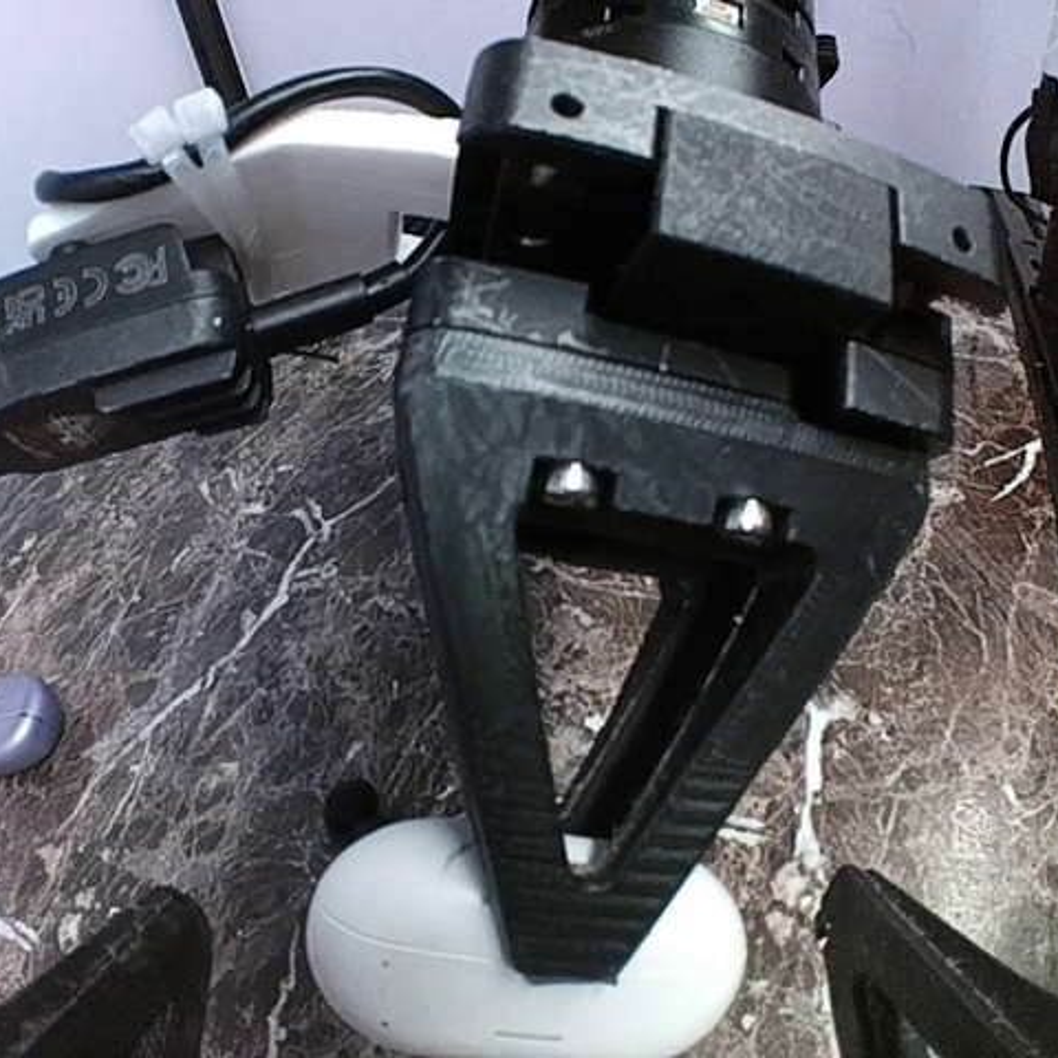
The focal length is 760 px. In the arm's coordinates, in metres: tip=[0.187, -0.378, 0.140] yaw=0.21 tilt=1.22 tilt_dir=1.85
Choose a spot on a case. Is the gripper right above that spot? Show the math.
Case: pixel (406, 959)
Going straight down, the gripper lands at: (518, 933)
Offset right in the picture ≈ -0.014 m
Offset up in the picture ≈ -0.004 m
Picture right, in the arm's axes = (cos(yaw), sin(yaw)) = (cos(0.21), sin(0.21)) = (0.978, 0.208)
Picture up, in the arm's axes = (-sin(yaw), cos(yaw)) = (-0.208, 0.978)
Move = offset right × picture right + offset up × picture up = -0.014 × (0.978, 0.208) + (-0.004) × (-0.208, 0.978) = (-0.013, -0.007) m
New position = tip + move = (0.187, -0.378) + (-0.013, -0.007) = (0.174, -0.385) m
Length of the move = √((-0.013)² + (-0.007)²) = 0.015 m
Lined up (within 0.02 m)? 0.015 < 0.02, so yes
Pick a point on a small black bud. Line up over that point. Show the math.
Small black bud: pixel (349, 810)
Going straight down, the gripper lands at: (518, 933)
Offset right in the picture ≈ -0.078 m
Offset up in the picture ≈ 0.080 m
Picture right, in the arm's axes = (cos(yaw), sin(yaw)) = (cos(0.21), sin(0.21)) = (0.978, 0.208)
Picture up, in the arm's axes = (-sin(yaw), cos(yaw)) = (-0.208, 0.978)
Move = offset right × picture right + offset up × picture up = -0.078 × (0.978, 0.208) + 0.080 × (-0.208, 0.978) = (-0.093, 0.062) m
New position = tip + move = (0.187, -0.378) + (-0.093, 0.062) = (0.094, -0.316) m
Length of the move = √((-0.093)² + 0.062²) = 0.112 m
Lined up before the move (within 0.02 m)? 0.112 ≥ 0.02, so no
